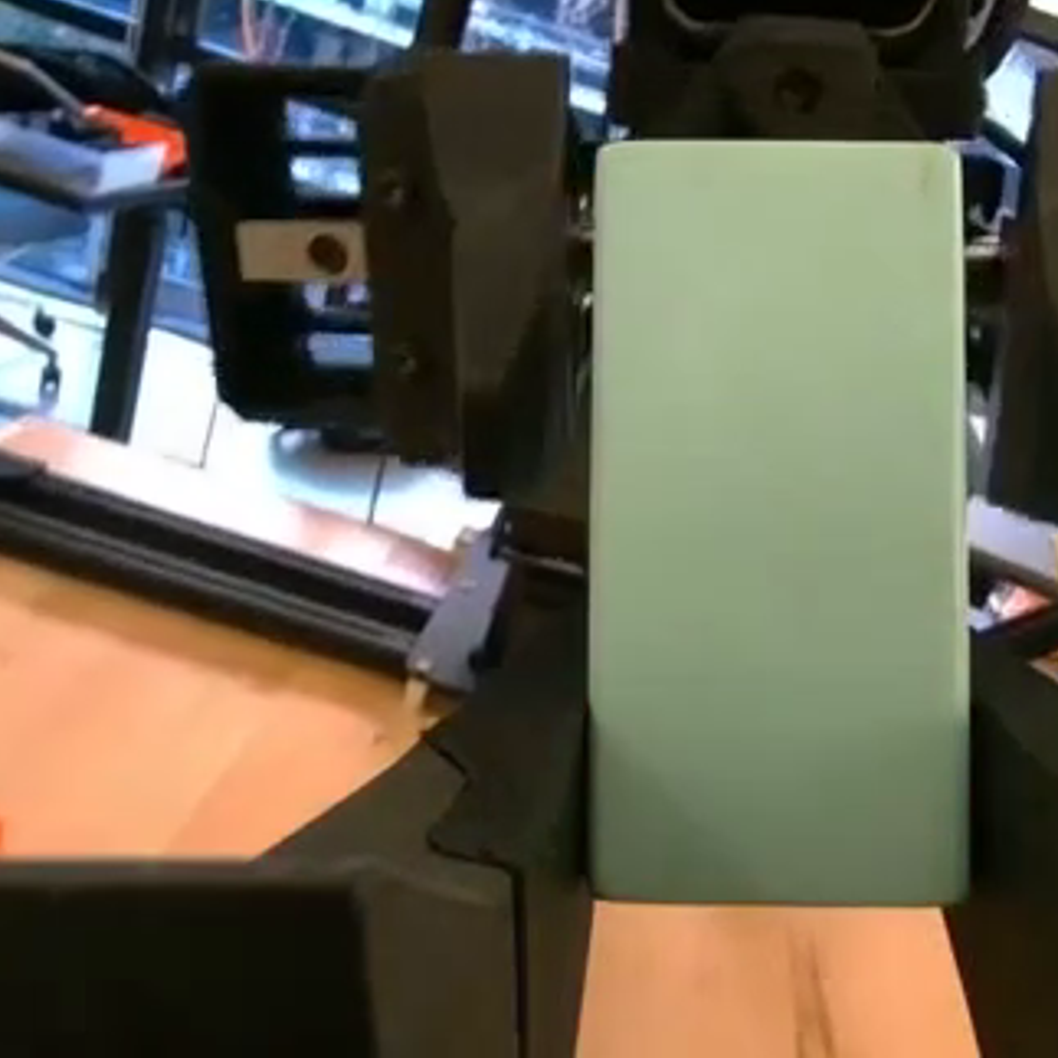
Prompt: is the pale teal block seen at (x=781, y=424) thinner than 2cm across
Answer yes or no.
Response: No.

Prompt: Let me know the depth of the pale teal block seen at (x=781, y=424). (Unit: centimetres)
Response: It's roughly 8.8cm from the lens.

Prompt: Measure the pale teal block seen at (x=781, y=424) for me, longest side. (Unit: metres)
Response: About 0.062m, I think.

